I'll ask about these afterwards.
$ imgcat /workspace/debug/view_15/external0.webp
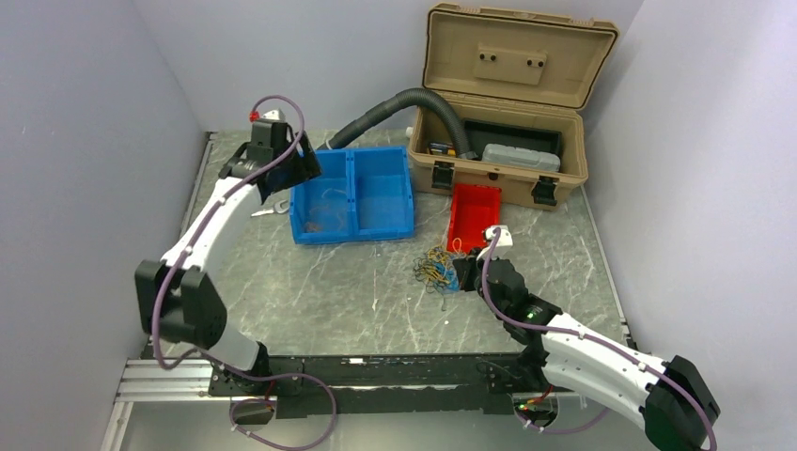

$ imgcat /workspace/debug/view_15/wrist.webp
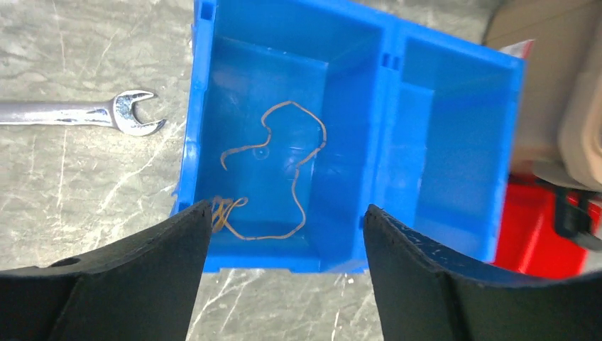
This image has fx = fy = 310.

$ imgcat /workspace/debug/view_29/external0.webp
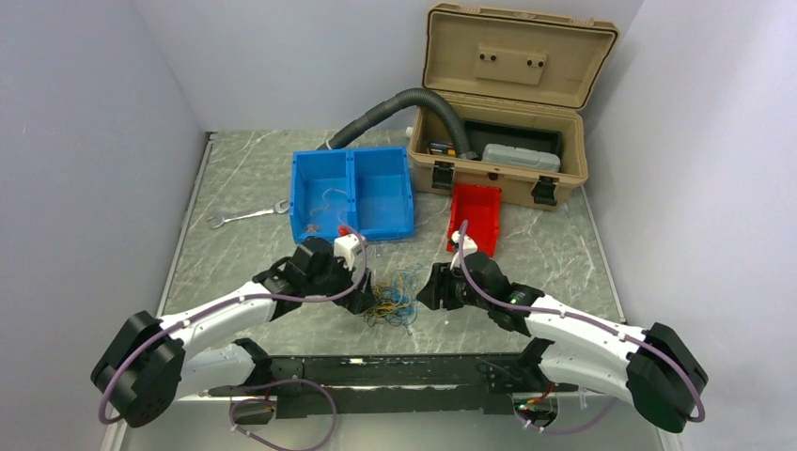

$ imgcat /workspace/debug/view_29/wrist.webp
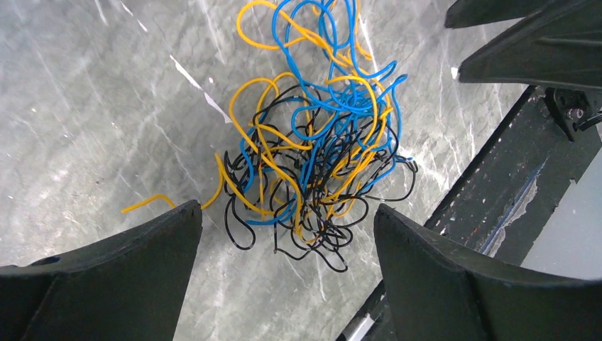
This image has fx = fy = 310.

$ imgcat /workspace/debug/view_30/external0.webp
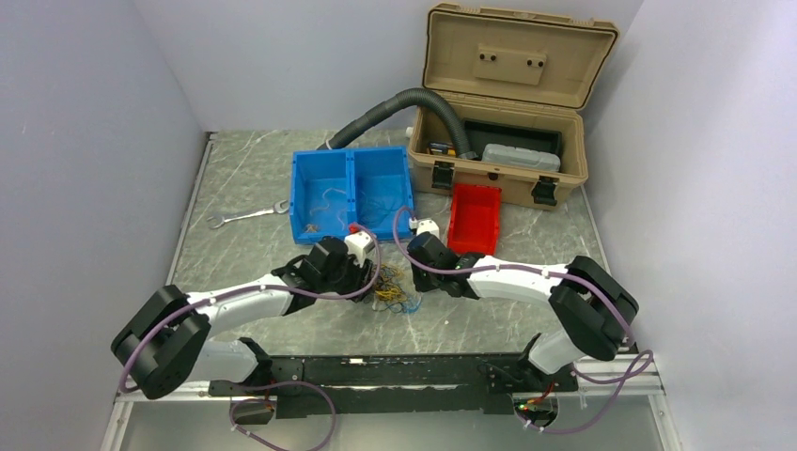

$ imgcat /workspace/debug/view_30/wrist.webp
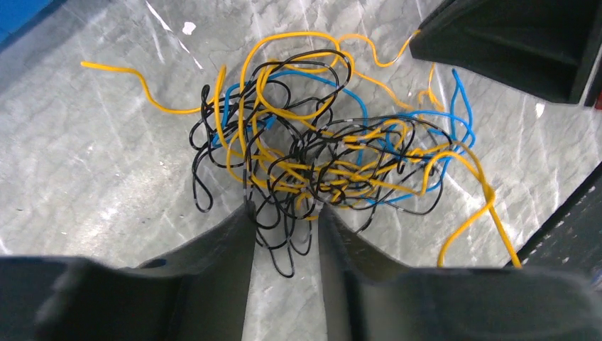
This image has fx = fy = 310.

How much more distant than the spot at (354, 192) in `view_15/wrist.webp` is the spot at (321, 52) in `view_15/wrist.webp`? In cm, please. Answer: 5.6 centimeters
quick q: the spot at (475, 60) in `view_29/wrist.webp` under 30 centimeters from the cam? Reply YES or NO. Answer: YES
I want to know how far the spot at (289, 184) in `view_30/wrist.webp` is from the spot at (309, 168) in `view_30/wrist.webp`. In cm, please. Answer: 1.5 centimeters
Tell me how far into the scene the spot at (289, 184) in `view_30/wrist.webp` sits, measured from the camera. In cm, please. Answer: 17.7 centimeters
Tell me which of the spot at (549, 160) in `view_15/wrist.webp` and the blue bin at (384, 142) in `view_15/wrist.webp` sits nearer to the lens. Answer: the blue bin at (384, 142) in `view_15/wrist.webp`
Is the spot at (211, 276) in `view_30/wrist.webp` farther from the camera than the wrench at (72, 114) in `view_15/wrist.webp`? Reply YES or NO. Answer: NO
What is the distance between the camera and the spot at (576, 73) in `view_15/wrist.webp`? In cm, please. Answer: 27.7 centimeters
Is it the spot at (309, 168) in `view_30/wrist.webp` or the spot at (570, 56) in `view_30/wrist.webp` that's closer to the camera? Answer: the spot at (570, 56) in `view_30/wrist.webp`
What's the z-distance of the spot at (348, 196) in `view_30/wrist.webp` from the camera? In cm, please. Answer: 18.7 centimeters
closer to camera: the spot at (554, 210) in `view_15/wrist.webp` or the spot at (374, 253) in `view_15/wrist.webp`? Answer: the spot at (374, 253) in `view_15/wrist.webp`
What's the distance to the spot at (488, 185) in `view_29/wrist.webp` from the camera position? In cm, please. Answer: 28.5 centimeters
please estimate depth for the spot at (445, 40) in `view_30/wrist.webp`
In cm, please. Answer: 15.2 centimeters
